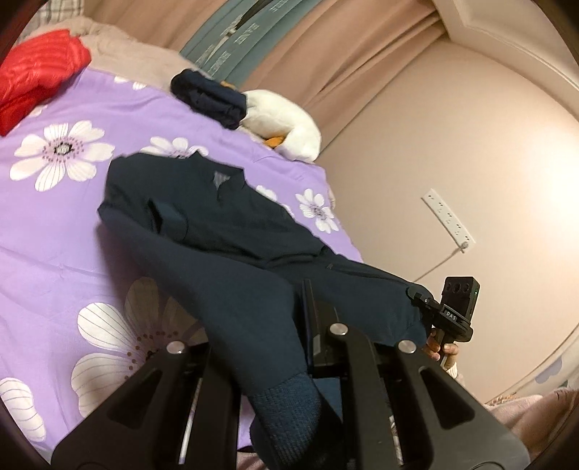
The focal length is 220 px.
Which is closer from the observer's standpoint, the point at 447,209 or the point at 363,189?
the point at 447,209

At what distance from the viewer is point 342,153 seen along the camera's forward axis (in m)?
1.70

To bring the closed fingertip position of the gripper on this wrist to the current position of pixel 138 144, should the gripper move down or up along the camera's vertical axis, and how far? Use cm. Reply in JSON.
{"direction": "up", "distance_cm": 25.3}

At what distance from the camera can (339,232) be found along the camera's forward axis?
95.0cm

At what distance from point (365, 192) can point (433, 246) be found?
2.003 feet

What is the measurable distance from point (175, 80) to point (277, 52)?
2.746 feet

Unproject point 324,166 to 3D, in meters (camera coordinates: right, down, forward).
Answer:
(0.291, -0.543, 1.816)

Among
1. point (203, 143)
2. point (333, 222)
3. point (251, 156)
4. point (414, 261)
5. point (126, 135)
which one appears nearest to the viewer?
point (126, 135)

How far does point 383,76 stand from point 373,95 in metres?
0.20

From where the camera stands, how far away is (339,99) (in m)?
1.49

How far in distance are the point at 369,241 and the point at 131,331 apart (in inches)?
53.44

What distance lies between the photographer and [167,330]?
0.773 ft

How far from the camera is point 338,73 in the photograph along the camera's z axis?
1327 mm

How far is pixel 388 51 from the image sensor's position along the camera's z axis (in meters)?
1.17

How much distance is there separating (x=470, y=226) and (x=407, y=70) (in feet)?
4.60

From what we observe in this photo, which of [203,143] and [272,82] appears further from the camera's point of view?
[272,82]

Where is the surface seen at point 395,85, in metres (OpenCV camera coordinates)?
(0.874, -1.203, 1.410)

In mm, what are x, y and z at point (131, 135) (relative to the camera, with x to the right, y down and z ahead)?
(-418, -253, 437)

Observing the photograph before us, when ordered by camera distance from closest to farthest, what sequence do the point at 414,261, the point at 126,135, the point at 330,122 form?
1. the point at 126,135
2. the point at 414,261
3. the point at 330,122

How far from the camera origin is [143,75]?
0.54 meters

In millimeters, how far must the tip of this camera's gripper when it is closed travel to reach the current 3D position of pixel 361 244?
1351

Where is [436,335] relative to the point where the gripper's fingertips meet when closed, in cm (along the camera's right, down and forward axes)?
(25.3, 14.6, 16.1)

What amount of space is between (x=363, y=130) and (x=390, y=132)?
0.26m

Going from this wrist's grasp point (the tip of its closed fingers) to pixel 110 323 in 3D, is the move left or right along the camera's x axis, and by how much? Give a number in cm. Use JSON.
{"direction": "left", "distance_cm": 21.3}

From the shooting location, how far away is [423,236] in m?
1.10

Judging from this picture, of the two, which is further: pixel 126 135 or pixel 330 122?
pixel 330 122

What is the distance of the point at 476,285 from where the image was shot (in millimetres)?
281
